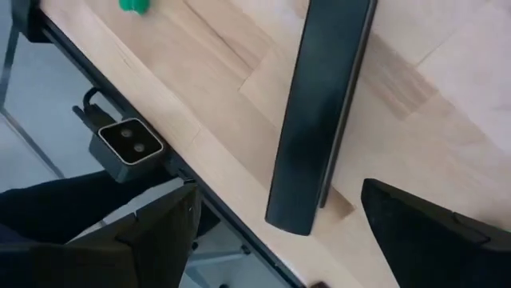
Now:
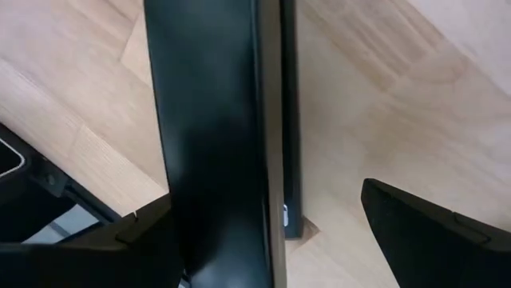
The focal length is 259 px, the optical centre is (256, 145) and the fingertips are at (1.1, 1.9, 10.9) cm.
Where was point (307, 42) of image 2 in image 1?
[359, 90]
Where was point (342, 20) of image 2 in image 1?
[379, 79]
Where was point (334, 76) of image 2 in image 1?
[372, 109]
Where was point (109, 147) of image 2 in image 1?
[218, 143]
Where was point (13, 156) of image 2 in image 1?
[157, 143]
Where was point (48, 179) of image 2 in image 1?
[170, 162]
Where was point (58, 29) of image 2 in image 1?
[201, 67]
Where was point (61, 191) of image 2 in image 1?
[175, 171]
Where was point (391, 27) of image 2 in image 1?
[407, 85]
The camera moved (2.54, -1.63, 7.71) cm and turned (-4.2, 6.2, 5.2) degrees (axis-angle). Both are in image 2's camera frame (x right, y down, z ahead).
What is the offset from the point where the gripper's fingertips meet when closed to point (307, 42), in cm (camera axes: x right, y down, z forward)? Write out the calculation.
Match in image 1: (359, 90)
Lens distortion: small
Corrected for the turn = (359, 90) rotated by (4.2, -6.2, -5.2) degrees = (323, 64)
Parallax in y = 64 - 42 = 22 px
Pixels from centre = 64 - 145 = -81 px
Depth = (focal length · move down - pixels from centre · move ahead) / parallax = (259 · (-1.63) - (-81) · 7.71) / 22 = (-422.17 - (-624.51)) / 22 = 202.34 / 22 = 9.2 cm
Right of the camera = (x - centre x) · depth / focal length = (307 - 256) · 9.2 / 259 = 1.8 cm
Down from the camera = (y - centre y) · depth / focal length = (42 - 145) · 9.2 / 259 = -3.7 cm
Offset = (right, down, depth) - fingertips = (1.8, -3.7, 9.2) - (1.1, 1.9, 10.9) = (0.7, -5.6, -1.7) cm
Between the fingers? no
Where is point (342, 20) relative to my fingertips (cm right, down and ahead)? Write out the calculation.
Match in image 1: (379, 79)
Lens distortion: small
Corrected for the turn = (379, 79) rotated by (4.2, -6.2, -5.2) degrees = (341, 52)
Parallax in y = 52 - 20 = 32 px
Pixels from centre = 52 - 145 = -93 px
Depth = (focal length · move down - pixels from centre · move ahead) / parallax = (259 · (-1.63) - (-93) · 7.71) / 32 = (-422.17 - (-717.03)) / 32 = 294.86 / 32 = 9.2 cm
Right of the camera = (x - centre x) · depth / focal length = (342 - 256) · 9.2 / 259 = 3.1 cm
Down from the camera = (y - centre y) · depth / focal length = (20 - 145) · 9.2 / 259 = -4.4 cm
Offset = (right, down, depth) - fingertips = (3.1, -4.4, 9.2) - (1.1, 1.9, 10.9) = (2.0, -6.3, -1.7) cm
Between the fingers? no
